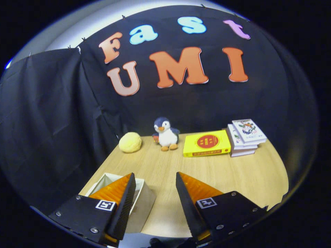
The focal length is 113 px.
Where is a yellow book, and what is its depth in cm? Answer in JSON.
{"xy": [206, 143], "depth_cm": 59.5}
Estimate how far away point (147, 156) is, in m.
0.708
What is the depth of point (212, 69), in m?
0.579
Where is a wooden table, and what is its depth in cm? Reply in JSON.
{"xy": [240, 175], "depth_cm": 37.0}
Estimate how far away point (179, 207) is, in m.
0.338
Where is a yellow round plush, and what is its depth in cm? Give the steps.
Location: (130, 142)
Edges: (118, 142), (141, 142)
Size in the image = 141 - 118 = 23 px
True size: about 16.2 cm
Depth = focal length * true size / size in the image = 113 * 16.2 / 23 = 79.6 cm
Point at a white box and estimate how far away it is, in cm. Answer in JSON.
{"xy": [145, 197], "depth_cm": 32.2}
